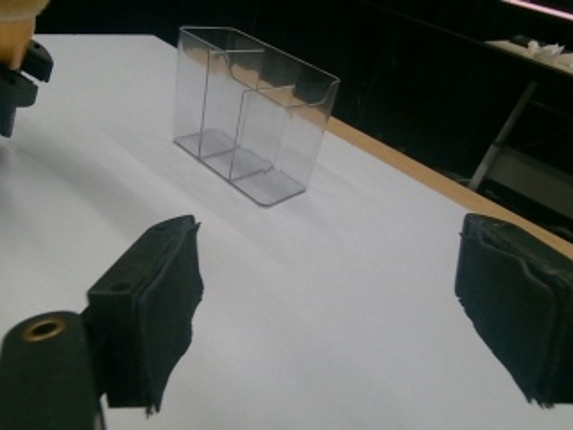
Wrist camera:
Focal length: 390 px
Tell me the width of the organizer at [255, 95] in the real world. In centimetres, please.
13.0 centimeters
